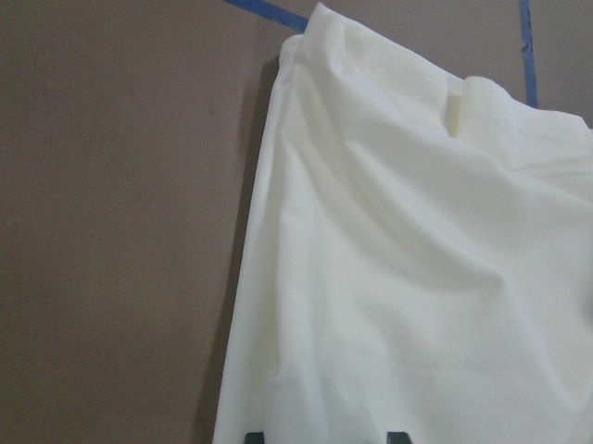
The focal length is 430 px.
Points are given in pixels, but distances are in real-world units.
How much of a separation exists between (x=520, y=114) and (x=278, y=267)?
0.612 ft

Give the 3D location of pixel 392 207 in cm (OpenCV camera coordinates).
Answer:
(4.6, -0.8, 20.6)

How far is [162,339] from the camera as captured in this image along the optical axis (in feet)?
0.53

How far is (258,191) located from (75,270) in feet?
0.26

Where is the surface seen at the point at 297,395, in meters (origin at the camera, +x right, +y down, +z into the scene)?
(0.000, 0.067, 0.170)

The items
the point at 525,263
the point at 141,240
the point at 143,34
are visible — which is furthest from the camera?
the point at 525,263

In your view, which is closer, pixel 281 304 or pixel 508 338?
pixel 281 304

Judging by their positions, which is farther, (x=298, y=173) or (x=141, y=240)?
(x=298, y=173)

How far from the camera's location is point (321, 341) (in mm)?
183

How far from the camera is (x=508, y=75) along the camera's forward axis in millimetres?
278

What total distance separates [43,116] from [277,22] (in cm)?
11.9

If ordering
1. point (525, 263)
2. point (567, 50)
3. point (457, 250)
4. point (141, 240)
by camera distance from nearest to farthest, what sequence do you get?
1. point (141, 240)
2. point (457, 250)
3. point (525, 263)
4. point (567, 50)

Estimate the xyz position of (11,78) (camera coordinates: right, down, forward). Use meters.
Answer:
(-0.111, -0.057, 0.166)

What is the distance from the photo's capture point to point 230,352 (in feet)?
0.56

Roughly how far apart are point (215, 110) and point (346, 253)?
0.09 metres

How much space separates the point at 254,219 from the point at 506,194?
0.14m

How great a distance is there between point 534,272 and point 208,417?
7.39 inches

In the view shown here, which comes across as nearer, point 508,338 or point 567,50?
point 508,338

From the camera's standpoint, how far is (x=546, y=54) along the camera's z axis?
30.3 cm

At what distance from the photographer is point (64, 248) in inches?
6.23

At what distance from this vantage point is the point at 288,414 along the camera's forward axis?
0.17 metres

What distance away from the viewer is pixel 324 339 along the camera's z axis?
18.4 cm

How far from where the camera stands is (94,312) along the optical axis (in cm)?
15.6
